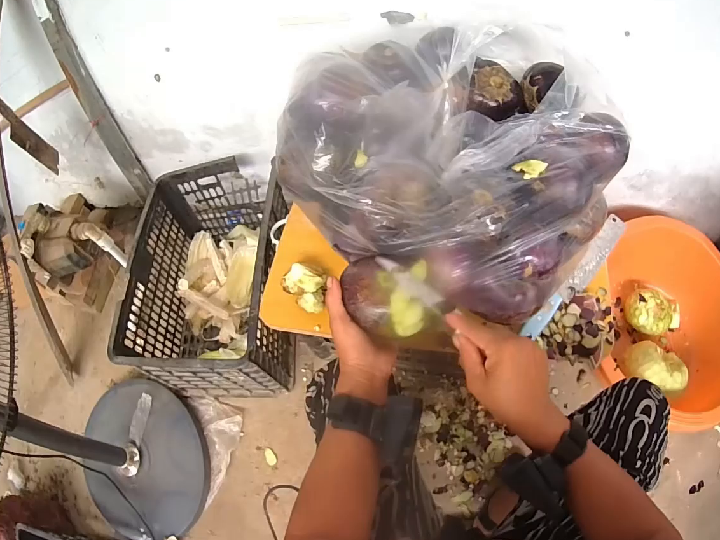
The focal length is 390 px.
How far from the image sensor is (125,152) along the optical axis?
94.3 centimetres

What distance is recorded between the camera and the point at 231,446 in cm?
79.7

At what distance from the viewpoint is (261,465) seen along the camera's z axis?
0.792 meters

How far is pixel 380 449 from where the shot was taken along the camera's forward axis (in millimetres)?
364

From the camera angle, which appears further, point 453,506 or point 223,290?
point 223,290

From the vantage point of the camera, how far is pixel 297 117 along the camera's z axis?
0.434 metres

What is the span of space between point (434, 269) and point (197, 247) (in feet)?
2.620

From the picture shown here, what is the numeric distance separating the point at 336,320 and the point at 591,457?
0.962 ft

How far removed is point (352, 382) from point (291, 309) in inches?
10.26

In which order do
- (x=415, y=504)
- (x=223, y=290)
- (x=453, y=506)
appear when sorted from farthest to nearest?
(x=223, y=290) > (x=453, y=506) > (x=415, y=504)

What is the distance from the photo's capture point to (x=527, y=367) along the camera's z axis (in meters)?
0.328

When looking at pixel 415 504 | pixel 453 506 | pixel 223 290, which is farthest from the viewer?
pixel 223 290

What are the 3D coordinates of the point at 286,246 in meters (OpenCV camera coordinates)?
(-0.133, -0.042, 0.703)

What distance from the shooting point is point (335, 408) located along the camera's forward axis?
1.240 ft

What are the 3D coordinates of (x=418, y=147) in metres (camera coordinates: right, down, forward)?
(0.066, -0.146, 0.447)

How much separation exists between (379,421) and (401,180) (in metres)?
0.258

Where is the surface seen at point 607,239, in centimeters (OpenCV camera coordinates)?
(45.5, -6.1, 62.2)

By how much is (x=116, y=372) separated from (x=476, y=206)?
1.030 meters

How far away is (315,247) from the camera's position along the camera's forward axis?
0.689 meters

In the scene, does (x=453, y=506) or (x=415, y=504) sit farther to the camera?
(x=453, y=506)

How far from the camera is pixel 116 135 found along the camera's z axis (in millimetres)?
890

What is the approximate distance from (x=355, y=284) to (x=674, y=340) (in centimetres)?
93.3
